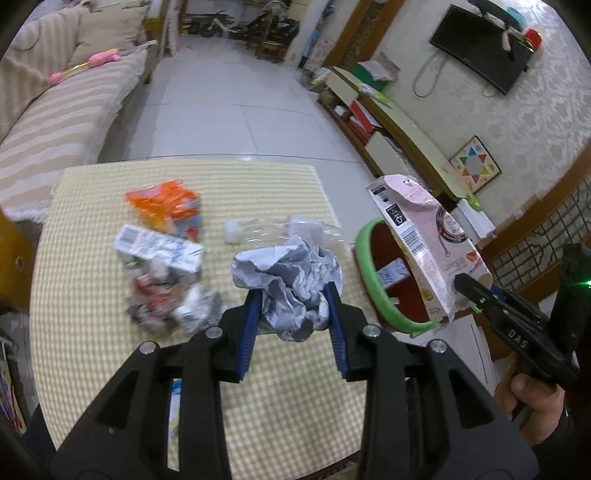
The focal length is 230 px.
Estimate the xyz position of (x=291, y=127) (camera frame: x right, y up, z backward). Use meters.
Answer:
(-0.020, 0.696, -1.414)

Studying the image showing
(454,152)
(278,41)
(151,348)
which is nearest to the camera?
(151,348)

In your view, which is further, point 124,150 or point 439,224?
point 124,150

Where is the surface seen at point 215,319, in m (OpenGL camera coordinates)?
(-0.082, -0.092, -0.213)

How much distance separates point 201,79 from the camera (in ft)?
4.849

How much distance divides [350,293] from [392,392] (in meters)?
0.303

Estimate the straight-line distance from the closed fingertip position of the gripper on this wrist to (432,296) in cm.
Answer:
14.0

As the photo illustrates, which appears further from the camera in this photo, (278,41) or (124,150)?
(278,41)

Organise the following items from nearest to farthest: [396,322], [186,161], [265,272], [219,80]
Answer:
[265,272] → [396,322] → [186,161] → [219,80]

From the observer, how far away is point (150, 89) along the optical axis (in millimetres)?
1178

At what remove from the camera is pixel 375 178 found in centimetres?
143.1

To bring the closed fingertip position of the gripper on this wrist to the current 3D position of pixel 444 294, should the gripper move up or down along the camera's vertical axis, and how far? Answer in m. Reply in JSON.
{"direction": "down", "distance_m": 0.025}

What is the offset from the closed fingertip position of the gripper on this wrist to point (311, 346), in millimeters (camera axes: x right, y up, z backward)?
(22, -116, -138)

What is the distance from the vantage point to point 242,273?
112mm

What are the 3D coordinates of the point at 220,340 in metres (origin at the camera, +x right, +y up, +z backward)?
(-0.027, -0.039, -0.071)

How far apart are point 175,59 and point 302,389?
2.786 metres

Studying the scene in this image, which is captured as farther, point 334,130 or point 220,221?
point 334,130

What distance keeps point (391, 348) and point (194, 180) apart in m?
0.369

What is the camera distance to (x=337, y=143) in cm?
151.8

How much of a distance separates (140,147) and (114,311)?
39.84 inches

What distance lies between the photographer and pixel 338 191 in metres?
1.191

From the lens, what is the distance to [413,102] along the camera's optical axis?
1.381 meters

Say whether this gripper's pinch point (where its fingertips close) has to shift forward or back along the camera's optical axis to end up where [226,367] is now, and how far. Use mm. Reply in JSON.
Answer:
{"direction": "back", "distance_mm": 68}

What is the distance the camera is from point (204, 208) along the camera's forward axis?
0.326 metres

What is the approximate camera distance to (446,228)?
0.180 metres

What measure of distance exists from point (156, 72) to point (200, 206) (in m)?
2.082

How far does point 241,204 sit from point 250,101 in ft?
4.770
